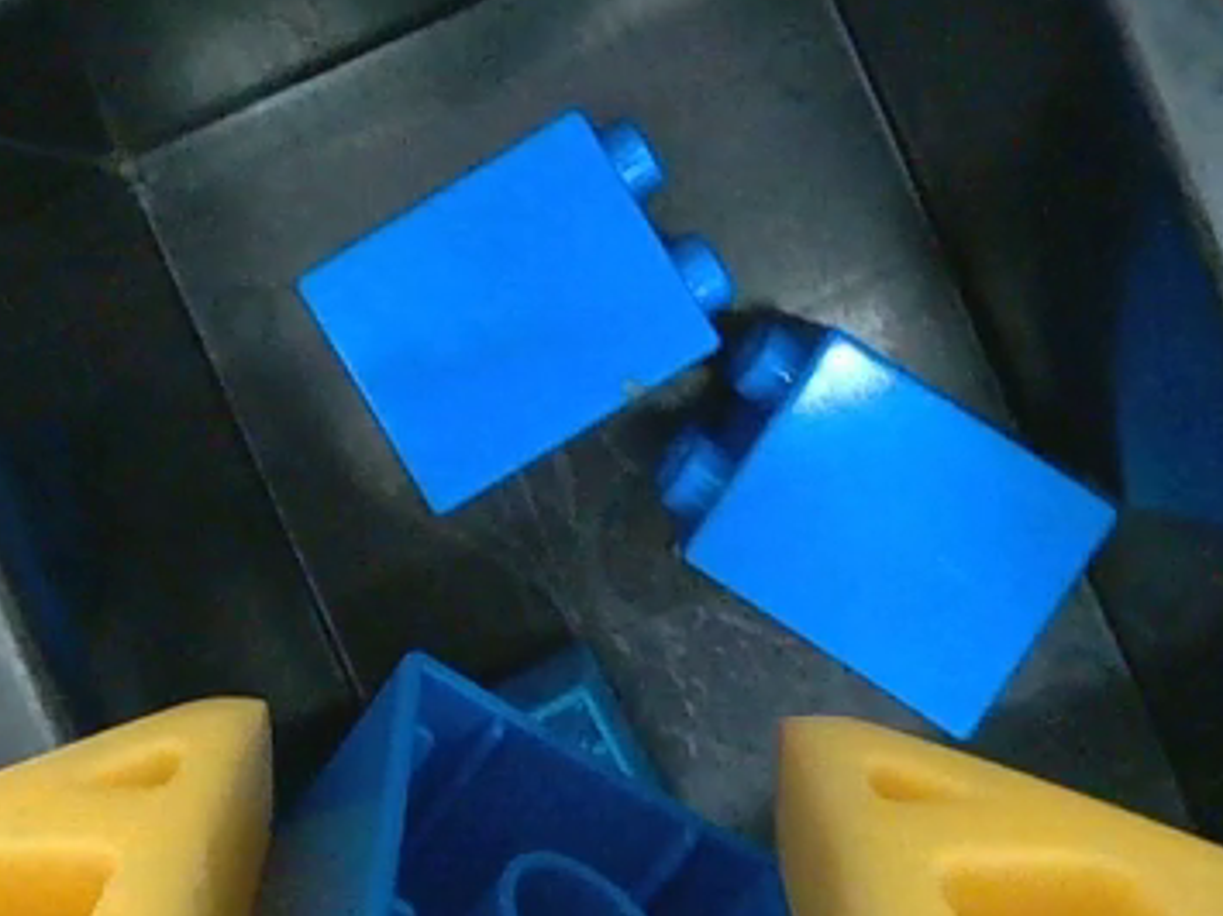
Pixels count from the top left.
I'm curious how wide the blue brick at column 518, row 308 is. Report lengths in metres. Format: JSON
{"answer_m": 0.038}
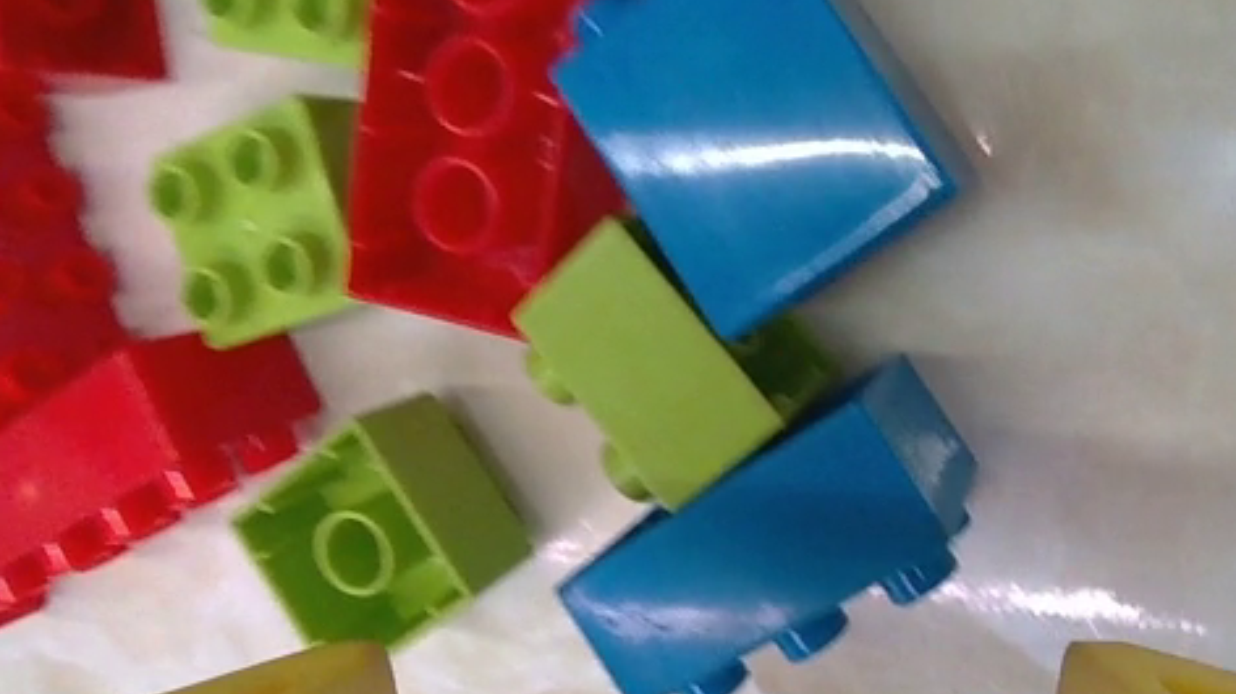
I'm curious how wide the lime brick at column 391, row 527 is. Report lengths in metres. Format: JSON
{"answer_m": 0.037}
